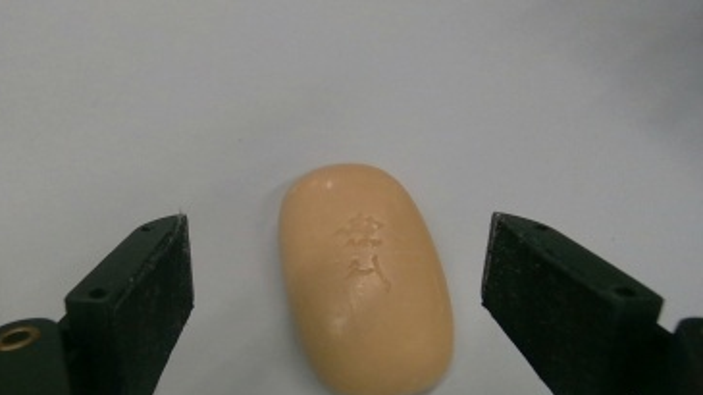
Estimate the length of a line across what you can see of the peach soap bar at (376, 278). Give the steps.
True span ≈ 5.5 cm
Edge pixels: (287, 301), (439, 263)
Apparent span = sqrt((439 - 287)^2 + (301 - 263)^2) = 157 px
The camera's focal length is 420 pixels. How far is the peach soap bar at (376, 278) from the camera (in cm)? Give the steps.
Distance from the camera = focal length * true span / apparent span = 420 * 5.5 / 157 = 14.7 cm
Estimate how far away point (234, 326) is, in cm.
15.8
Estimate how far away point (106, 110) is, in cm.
21.3
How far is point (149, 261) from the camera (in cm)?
7.9
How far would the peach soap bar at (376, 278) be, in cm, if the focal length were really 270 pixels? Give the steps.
Distance from the camera = focal length * true span / apparent span = 270 * 5.5 / 157 = 9.5 cm
